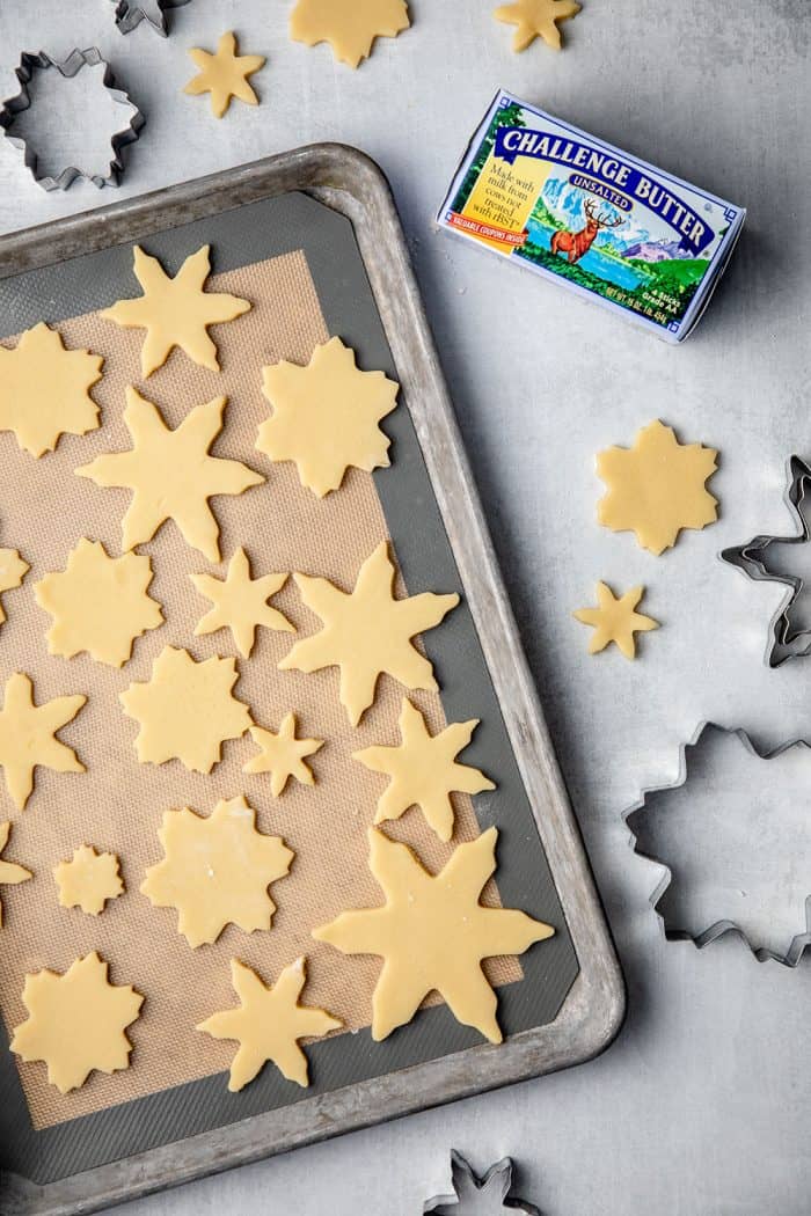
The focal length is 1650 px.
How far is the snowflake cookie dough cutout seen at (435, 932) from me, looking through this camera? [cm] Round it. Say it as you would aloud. seventy-nine centimetres
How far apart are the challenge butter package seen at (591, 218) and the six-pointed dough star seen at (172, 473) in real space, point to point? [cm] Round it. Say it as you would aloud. twenty-three centimetres
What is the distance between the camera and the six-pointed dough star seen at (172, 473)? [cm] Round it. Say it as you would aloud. eighty centimetres
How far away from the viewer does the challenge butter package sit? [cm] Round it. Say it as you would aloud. seventy-five centimetres
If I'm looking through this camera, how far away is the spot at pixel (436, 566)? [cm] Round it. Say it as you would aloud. eighty centimetres
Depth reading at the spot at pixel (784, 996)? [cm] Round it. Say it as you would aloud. eighty-one centimetres
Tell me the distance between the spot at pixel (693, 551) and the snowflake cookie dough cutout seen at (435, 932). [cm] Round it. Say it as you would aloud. twenty-two centimetres
